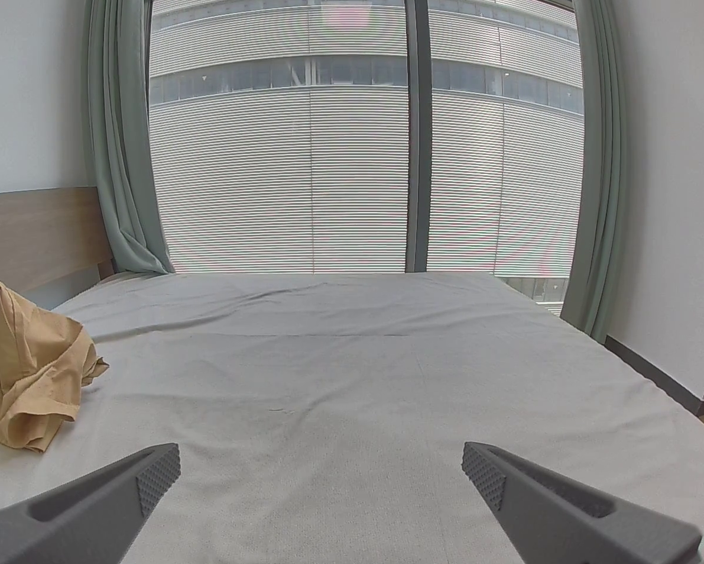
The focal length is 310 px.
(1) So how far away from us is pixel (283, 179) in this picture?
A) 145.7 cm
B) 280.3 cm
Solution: A
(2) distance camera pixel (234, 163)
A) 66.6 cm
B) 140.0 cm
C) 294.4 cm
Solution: B
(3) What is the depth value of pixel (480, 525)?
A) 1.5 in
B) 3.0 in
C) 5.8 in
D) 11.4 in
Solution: D
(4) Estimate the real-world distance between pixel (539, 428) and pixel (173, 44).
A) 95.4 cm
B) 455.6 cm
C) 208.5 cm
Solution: C
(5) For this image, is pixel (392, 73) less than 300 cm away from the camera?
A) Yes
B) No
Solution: A
